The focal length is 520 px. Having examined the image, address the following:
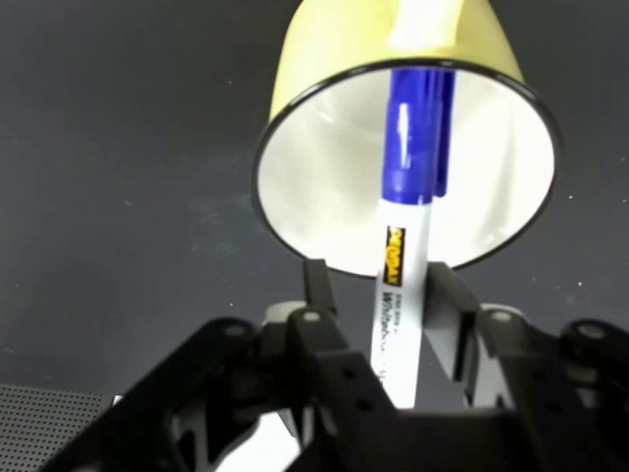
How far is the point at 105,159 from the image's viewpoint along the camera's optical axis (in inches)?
11.20

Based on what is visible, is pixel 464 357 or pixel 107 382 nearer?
pixel 464 357

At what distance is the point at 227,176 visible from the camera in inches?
11.50

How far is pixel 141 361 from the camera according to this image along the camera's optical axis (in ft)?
1.54

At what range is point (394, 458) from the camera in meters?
0.07

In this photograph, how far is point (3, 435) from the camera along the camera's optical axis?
853mm

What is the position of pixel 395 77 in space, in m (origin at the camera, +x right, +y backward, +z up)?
(0.023, -0.151, 0.045)

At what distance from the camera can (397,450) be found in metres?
0.08

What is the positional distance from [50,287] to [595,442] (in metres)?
0.39

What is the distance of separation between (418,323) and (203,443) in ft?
0.29

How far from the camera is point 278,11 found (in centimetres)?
21.7

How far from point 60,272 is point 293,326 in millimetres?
304

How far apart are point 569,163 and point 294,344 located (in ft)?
0.72

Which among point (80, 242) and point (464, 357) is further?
point (80, 242)

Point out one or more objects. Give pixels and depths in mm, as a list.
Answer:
- blue marker (415,138): 152 mm
- yellow mug (324,47): 158 mm

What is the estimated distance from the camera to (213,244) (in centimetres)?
34.0

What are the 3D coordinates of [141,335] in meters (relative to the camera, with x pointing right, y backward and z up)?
(-0.147, -0.436, -0.085)

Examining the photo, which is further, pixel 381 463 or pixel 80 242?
pixel 80 242
